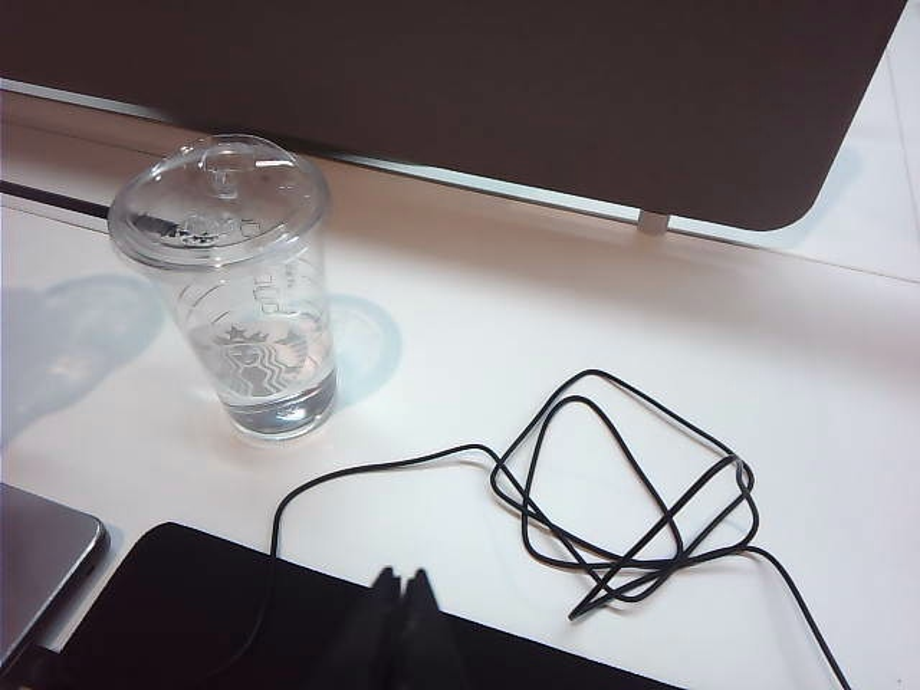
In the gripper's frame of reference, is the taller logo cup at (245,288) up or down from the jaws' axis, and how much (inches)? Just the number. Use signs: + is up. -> -1.9
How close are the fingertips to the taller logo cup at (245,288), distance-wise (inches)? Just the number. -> 8.6
